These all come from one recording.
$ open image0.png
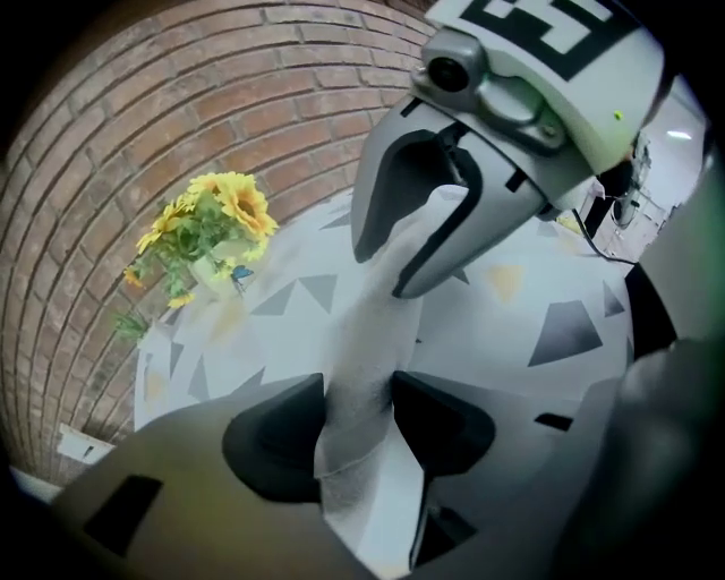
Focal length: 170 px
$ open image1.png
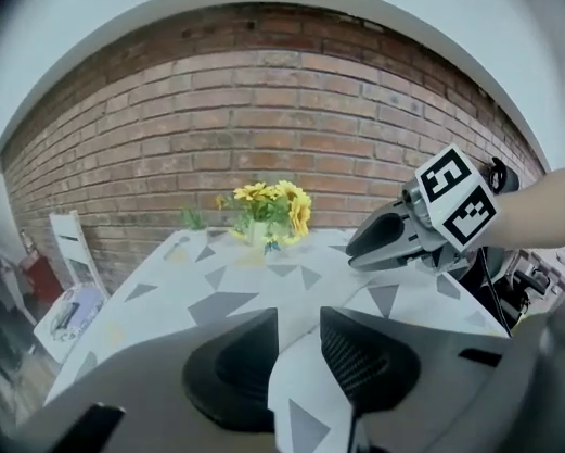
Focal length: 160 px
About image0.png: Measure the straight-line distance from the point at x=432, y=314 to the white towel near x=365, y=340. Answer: ~8.2cm
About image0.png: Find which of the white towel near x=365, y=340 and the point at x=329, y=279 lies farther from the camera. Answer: The point at x=329, y=279
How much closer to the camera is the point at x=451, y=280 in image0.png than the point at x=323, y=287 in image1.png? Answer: 13.0cm
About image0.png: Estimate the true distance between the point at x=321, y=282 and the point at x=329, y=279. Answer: ~1.1cm
